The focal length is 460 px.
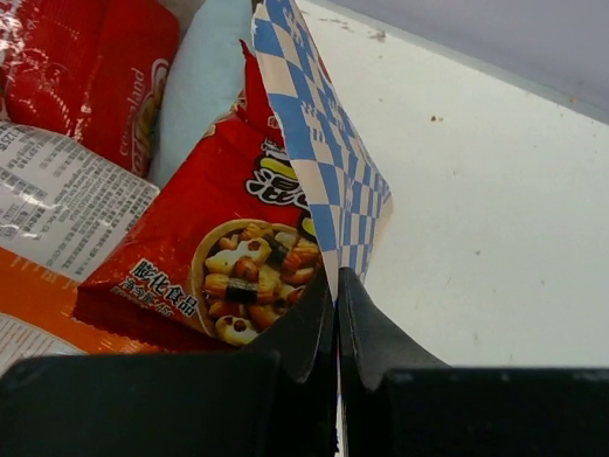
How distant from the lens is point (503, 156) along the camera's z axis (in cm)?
45.9

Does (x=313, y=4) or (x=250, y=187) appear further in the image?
(x=313, y=4)

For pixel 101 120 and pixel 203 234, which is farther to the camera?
pixel 101 120

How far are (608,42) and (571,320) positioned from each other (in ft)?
0.888

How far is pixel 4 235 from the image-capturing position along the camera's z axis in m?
0.173

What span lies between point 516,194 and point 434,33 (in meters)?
0.188

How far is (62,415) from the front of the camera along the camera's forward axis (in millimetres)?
33

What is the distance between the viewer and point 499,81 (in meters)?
0.469

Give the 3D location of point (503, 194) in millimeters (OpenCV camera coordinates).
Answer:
(203, -35, 453)

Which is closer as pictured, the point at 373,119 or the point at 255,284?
the point at 255,284

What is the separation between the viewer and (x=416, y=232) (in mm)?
438

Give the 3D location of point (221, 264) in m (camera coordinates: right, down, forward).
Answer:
(-0.028, 0.012, 0.161)

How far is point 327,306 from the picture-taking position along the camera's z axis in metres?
0.107

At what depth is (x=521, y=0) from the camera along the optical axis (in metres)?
0.388

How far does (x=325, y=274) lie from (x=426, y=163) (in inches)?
13.59

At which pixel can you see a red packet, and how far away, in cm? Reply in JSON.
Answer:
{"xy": [209, 257], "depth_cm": 16.1}

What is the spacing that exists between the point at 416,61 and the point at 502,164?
137 millimetres

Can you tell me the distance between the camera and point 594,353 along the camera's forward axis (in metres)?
0.444
